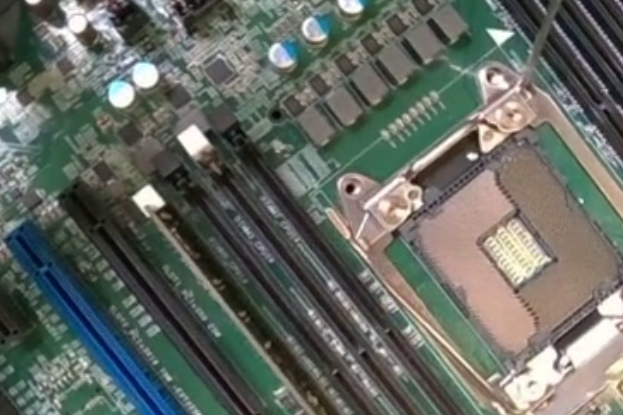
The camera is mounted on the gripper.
What's the empty CPU socket's width, in millimeters? Number only. 66
